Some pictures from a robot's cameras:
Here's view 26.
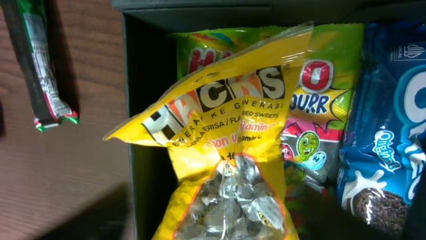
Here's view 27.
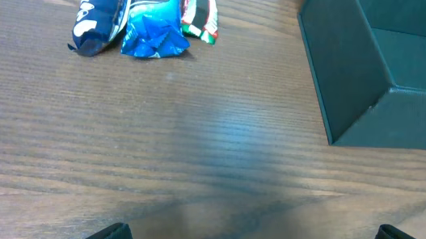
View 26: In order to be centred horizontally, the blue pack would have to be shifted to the left.
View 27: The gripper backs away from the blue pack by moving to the right.
